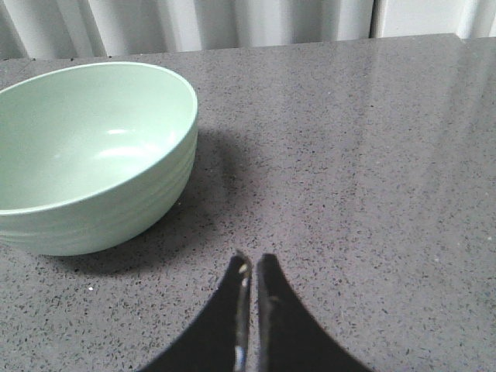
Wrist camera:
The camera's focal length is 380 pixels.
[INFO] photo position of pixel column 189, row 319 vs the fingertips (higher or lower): Lower.
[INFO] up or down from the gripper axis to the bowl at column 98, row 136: Down.
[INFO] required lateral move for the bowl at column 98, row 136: Left.
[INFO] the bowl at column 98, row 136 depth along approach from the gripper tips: 0.280 metres.
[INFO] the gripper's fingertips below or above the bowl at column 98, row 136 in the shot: Below.
